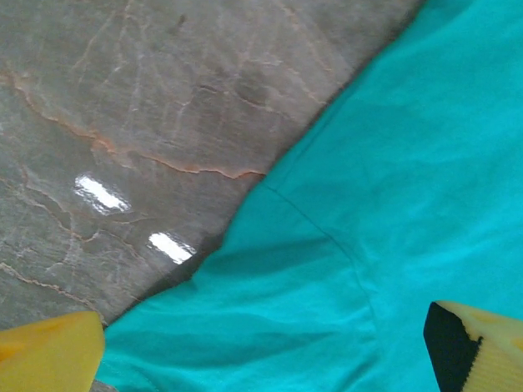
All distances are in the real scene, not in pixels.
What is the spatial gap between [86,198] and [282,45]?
0.102 m

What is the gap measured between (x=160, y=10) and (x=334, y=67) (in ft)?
0.229

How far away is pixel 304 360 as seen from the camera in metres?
0.165

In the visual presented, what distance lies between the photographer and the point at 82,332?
8.2 cm

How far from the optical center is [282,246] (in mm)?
148

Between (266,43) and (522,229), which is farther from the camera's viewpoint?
(522,229)

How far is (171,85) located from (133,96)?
0.016 m

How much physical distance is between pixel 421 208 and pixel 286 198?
0.063 m

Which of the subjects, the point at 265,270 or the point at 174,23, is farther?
the point at 265,270

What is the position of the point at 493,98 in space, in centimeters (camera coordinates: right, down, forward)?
(9.8, -4.1, 13.9)

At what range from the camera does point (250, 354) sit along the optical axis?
161 millimetres

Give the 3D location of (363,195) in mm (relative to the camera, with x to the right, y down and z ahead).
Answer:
(45, 0, 146)

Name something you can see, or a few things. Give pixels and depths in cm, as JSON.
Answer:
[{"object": "sleeve cloth", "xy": [328, 290], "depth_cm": 15.6}]

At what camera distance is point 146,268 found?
0.487ft

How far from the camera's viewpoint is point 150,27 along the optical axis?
4.82 inches

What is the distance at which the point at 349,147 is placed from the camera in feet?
0.458

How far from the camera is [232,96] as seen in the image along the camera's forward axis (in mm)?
132
